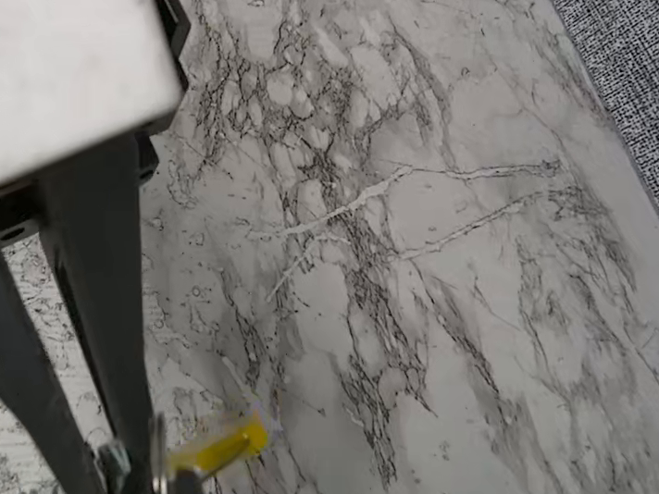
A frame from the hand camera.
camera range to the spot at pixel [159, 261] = 36.9 centimetres
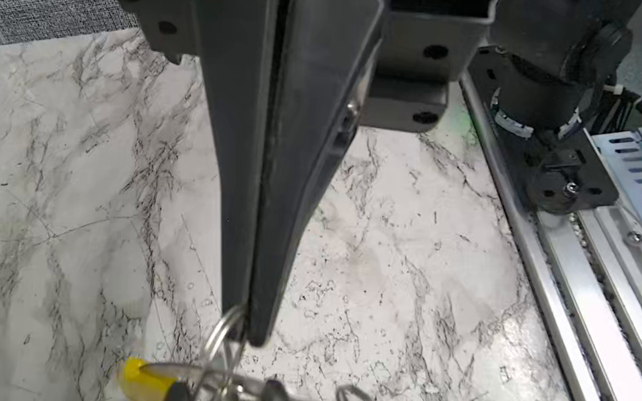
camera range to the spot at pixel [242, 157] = 9.8 centimetres
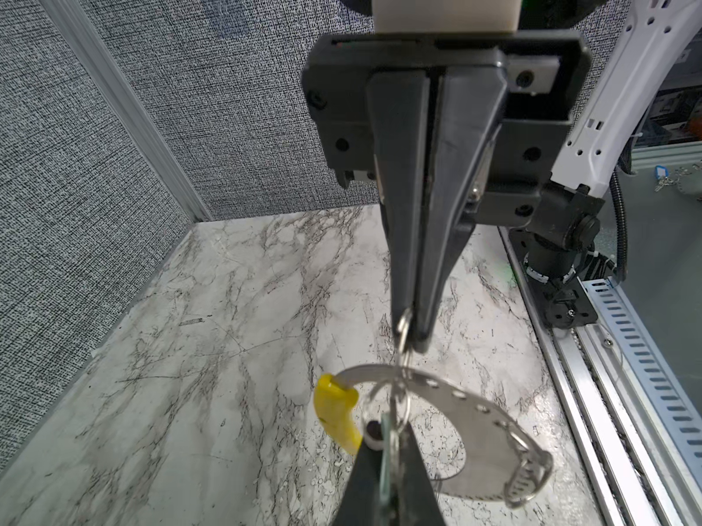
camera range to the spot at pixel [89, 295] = 59.1 centimetres
